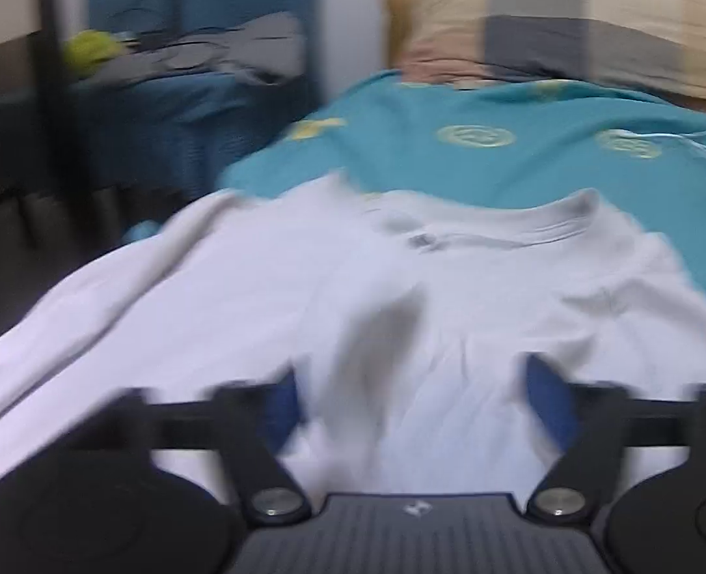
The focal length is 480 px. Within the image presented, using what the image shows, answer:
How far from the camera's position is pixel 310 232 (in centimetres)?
32.8

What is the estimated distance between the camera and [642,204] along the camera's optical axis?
366 millimetres

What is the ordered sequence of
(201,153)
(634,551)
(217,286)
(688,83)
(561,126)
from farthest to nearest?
(201,153) → (688,83) → (561,126) → (217,286) → (634,551)

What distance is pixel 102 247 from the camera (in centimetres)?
71.8

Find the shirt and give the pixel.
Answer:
(412, 299)

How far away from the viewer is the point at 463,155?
0.459 meters

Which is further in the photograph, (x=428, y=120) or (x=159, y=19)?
(x=159, y=19)

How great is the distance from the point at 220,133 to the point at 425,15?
0.428m

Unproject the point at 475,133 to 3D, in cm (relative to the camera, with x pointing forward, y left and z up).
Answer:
(50.4, -13.4, 16.9)

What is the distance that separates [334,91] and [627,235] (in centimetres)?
98.2

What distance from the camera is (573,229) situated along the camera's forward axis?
0.972 feet

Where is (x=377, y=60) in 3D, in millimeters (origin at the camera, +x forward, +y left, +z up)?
(1038, -45, 521)

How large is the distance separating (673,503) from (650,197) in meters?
0.412

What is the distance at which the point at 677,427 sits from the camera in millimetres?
72

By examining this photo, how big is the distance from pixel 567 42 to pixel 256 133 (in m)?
0.558

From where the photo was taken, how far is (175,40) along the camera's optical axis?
97.7cm

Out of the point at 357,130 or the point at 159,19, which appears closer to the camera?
the point at 357,130

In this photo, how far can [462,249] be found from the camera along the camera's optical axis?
30.3 centimetres
